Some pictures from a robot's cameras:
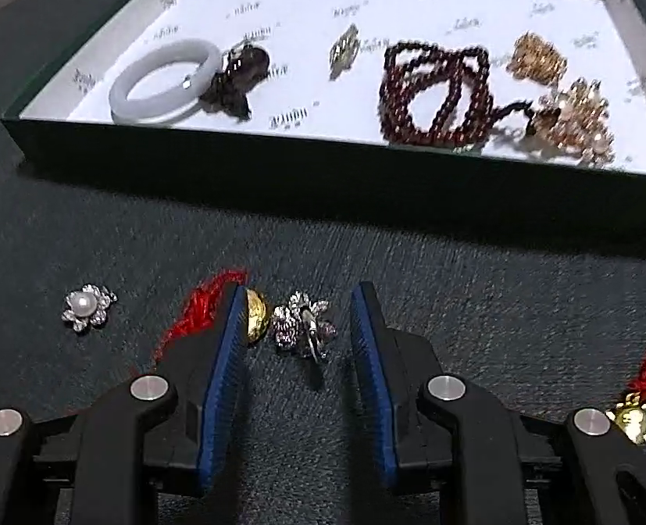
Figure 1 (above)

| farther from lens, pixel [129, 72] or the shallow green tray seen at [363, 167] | pixel [129, 72] |
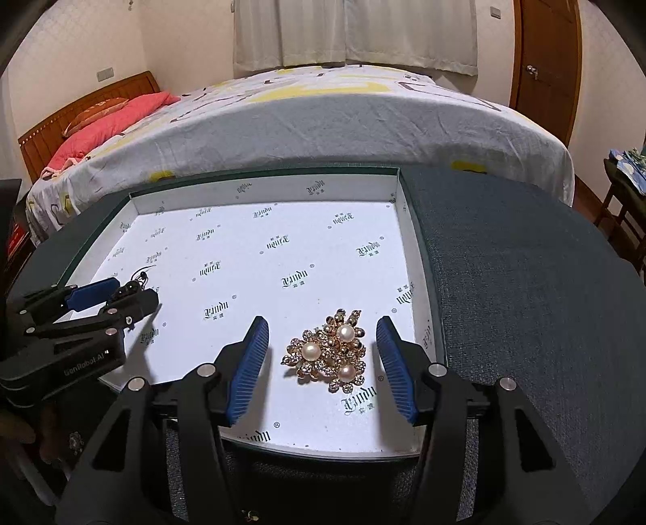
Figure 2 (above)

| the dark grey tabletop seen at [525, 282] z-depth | 0.156 m |
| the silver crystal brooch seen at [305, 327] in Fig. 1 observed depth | 0.153 m |
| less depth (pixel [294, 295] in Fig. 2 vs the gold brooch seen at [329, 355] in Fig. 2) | the gold brooch seen at [329, 355] in Fig. 2 |
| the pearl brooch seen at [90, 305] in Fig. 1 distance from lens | 0.171 m |
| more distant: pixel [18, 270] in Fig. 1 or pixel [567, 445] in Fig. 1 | pixel [18, 270] in Fig. 1 |
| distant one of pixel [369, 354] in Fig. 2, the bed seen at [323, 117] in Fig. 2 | the bed seen at [323, 117] in Fig. 2 |
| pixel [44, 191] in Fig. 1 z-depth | 0.219 m |
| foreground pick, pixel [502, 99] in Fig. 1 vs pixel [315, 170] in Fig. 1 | pixel [315, 170] in Fig. 1 |
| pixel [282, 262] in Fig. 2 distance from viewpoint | 0.183 m |
